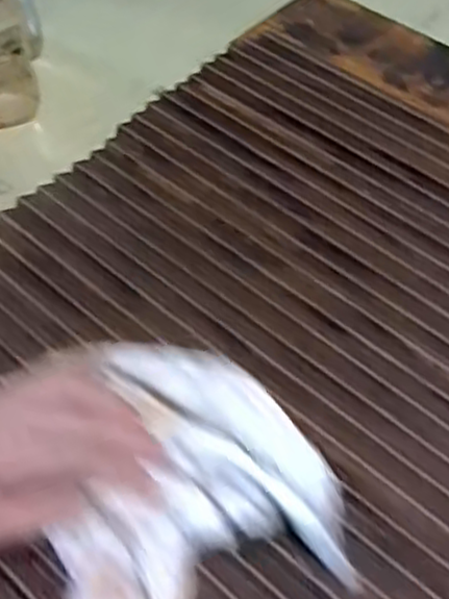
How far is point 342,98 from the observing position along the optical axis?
26.66 inches

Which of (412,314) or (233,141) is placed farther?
(233,141)

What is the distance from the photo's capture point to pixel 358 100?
0.675 meters

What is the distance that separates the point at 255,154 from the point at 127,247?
134 millimetres

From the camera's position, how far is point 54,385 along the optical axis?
483 mm

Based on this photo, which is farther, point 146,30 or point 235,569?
point 146,30

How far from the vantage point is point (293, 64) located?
2.299 feet

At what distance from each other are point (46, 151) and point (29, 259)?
0.157 m

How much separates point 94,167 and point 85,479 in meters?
0.284

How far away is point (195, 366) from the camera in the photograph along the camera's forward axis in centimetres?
48.5

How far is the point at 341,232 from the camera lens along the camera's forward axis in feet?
1.920

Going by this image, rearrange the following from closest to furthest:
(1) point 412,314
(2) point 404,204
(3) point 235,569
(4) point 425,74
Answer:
(3) point 235,569
(1) point 412,314
(2) point 404,204
(4) point 425,74

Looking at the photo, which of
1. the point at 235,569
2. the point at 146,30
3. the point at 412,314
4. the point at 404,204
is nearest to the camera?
the point at 235,569

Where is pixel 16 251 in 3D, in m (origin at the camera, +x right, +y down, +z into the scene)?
(-0.157, -0.037, 0.600)

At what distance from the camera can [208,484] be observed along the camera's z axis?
45.3 centimetres

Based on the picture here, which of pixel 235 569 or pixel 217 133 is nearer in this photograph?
pixel 235 569

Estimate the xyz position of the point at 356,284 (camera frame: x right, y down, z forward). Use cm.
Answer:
(9.4, -1.1, 55.8)

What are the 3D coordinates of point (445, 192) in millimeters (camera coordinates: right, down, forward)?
(174, -85, 609)

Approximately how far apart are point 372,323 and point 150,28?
49.7cm

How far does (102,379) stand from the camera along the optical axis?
492 mm

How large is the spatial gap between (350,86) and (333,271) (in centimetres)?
21.9

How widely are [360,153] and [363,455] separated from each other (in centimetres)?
26.8

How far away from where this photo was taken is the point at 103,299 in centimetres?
57.0
